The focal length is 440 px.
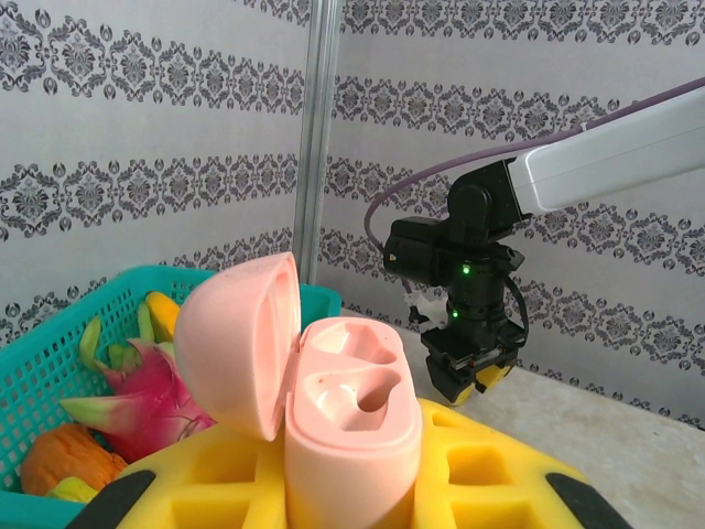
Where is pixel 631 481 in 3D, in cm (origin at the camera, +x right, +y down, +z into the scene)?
(29.1, 21.6, 43.4)

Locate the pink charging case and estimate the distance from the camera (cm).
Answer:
(353, 407), 7.6 cm

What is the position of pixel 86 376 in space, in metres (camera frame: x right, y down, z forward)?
(-0.253, 0.106, 0.420)

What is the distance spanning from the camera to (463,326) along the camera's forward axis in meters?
0.461

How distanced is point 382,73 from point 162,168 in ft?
1.245

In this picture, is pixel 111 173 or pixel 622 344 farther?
pixel 622 344

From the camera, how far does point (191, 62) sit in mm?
531

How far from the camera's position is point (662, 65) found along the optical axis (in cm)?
52.4

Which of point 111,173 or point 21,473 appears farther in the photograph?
point 111,173

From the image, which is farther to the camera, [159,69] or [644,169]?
[159,69]

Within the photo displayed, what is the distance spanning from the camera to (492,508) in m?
0.058

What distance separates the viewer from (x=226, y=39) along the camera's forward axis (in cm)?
56.8

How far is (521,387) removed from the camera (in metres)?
0.573

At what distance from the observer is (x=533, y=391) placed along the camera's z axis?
568mm

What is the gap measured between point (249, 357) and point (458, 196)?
0.367m

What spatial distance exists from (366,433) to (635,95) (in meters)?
0.652

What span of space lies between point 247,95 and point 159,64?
5.99 inches

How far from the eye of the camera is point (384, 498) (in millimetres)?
60
